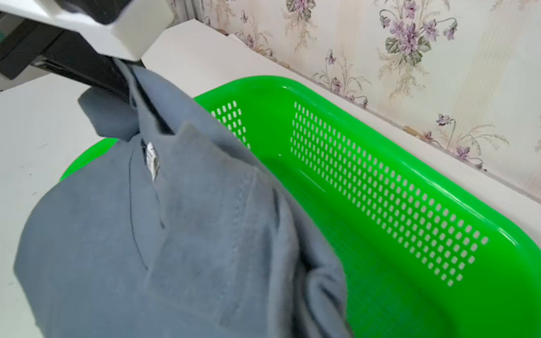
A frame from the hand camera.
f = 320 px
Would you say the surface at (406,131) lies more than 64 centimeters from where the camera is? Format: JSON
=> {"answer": false}
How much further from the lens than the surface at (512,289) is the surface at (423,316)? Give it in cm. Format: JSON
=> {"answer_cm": 6.4}
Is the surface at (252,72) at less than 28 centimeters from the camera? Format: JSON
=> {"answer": false}
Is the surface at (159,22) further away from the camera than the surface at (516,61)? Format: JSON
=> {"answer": false}
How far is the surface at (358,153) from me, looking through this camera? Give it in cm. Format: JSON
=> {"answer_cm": 32.7}
